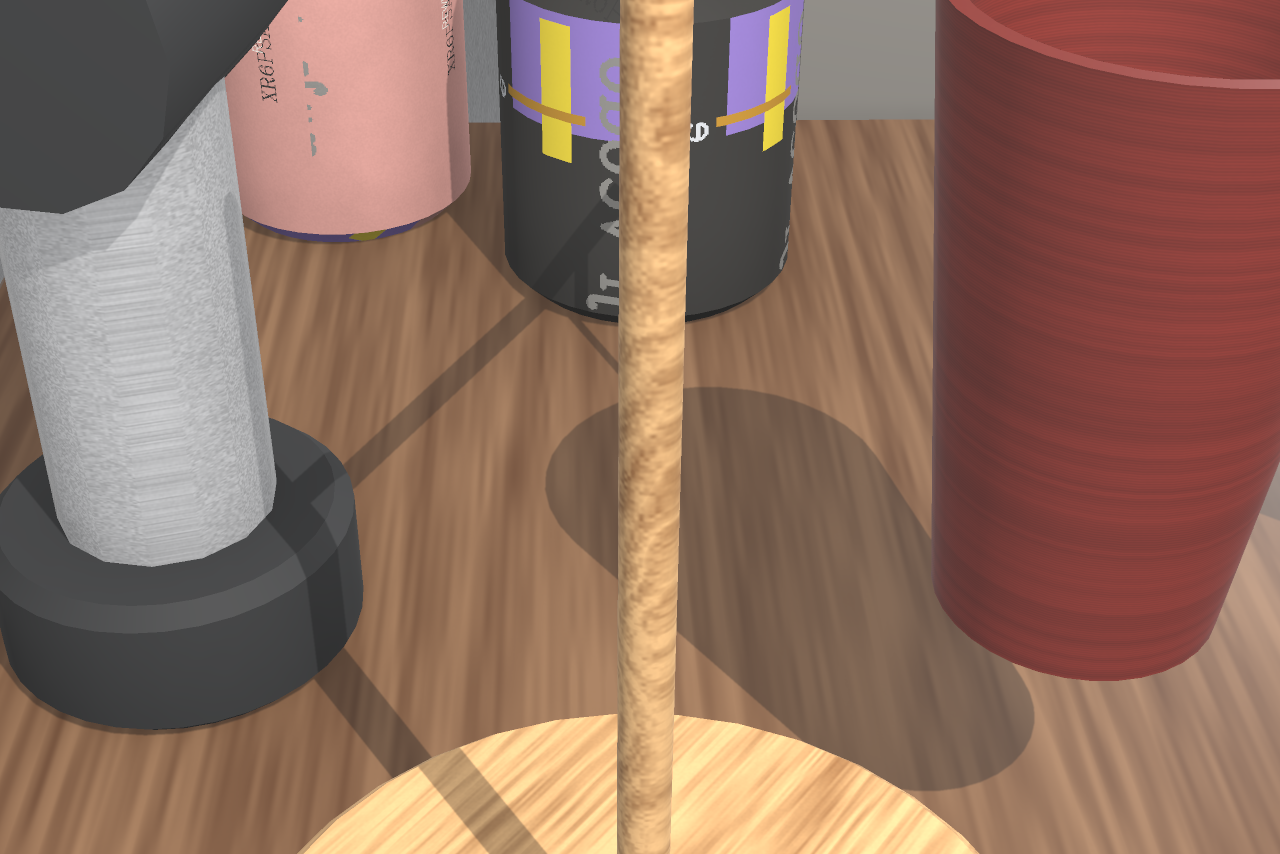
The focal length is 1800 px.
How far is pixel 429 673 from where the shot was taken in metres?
0.406

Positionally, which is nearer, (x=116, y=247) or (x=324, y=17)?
(x=116, y=247)

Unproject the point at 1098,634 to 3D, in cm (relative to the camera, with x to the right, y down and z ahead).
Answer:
(7.7, 3.5, 30.3)

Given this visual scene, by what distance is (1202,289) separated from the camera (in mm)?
257

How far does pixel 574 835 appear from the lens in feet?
1.142

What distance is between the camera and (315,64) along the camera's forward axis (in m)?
0.531

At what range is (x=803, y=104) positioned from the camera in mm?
2494

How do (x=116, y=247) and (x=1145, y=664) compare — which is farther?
(x=116, y=247)

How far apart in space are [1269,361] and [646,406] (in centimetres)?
9.8

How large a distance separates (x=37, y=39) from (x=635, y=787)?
0.159 meters

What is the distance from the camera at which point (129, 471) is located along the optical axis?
367mm

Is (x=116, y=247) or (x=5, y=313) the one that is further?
(x=5, y=313)

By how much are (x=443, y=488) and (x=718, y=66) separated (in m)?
0.135

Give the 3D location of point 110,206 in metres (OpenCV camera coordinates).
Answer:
(-0.098, -0.041, 0.334)

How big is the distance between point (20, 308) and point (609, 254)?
0.197m

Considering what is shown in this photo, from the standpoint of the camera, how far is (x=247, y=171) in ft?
1.841

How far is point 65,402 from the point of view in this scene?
361 millimetres

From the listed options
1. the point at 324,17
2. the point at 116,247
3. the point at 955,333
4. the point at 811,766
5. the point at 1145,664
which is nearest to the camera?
the point at 955,333

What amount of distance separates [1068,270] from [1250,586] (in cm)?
20.3

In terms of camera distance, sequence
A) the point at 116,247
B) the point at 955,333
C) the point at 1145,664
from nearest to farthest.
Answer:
the point at 955,333 → the point at 1145,664 → the point at 116,247

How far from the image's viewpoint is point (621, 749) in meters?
0.278

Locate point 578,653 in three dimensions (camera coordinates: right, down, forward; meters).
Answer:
(-0.014, 0.052, 0.412)
